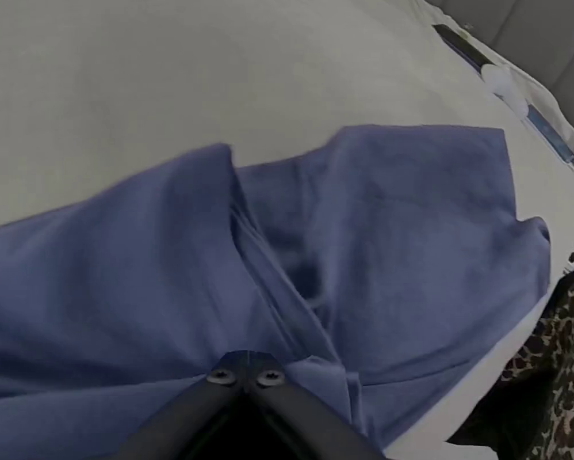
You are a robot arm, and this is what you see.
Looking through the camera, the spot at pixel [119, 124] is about 181 mm away.
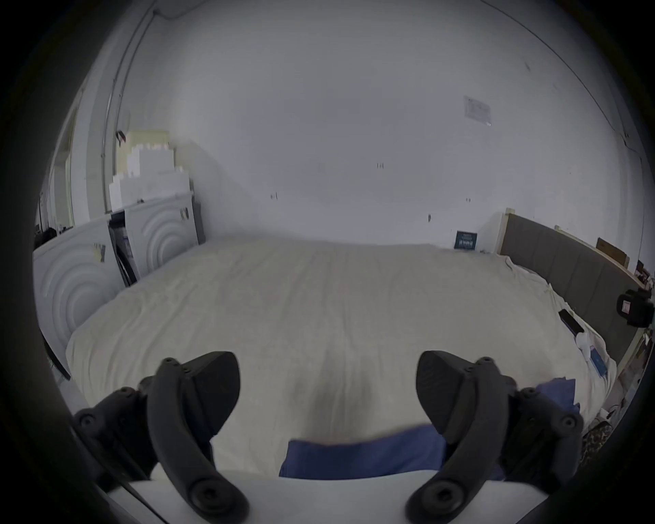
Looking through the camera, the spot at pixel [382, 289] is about 642 mm away.
